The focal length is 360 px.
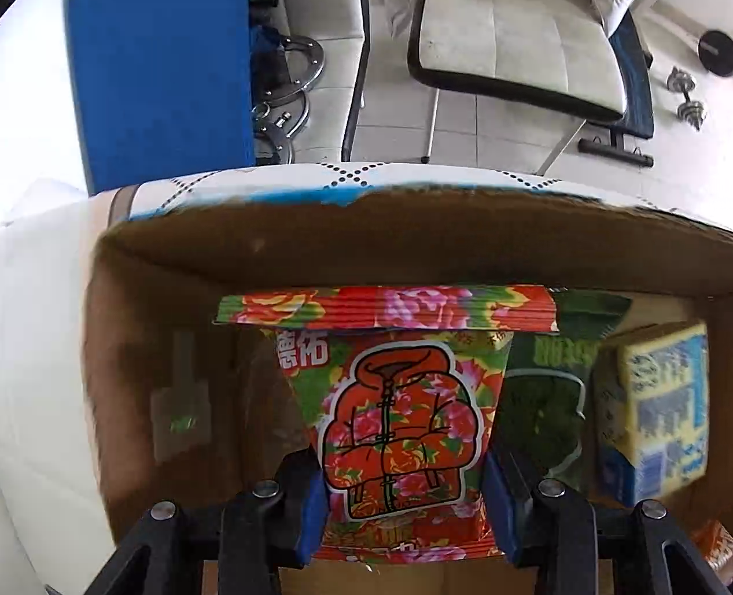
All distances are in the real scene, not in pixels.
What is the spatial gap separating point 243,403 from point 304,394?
106 mm

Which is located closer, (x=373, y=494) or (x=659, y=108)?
(x=373, y=494)

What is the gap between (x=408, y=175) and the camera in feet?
0.247

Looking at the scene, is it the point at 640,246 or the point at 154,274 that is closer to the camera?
the point at 640,246

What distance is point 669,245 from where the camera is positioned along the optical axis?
3.20 inches

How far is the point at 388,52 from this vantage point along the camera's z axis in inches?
35.12

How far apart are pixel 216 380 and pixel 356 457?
97mm

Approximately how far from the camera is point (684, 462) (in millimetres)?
112

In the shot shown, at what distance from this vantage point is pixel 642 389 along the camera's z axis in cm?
12.1

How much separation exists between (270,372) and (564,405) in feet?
0.461

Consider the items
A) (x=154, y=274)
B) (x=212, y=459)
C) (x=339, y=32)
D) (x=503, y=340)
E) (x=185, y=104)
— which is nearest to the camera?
(x=503, y=340)

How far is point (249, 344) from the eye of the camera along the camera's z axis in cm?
17.7

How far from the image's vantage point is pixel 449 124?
35.15 inches

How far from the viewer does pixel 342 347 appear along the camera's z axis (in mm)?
85

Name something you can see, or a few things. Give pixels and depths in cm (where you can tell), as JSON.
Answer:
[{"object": "cardboard box", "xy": [183, 258], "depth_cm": 11.3}, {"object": "blue board", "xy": [166, 56]}, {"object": "red floral snack bag", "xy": [403, 414], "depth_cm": 8.8}]

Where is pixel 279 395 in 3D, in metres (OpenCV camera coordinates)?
(-0.046, 0.050, 0.174)

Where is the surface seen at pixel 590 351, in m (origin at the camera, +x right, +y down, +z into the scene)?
(0.091, 0.021, 0.122)

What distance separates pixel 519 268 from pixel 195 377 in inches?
5.53
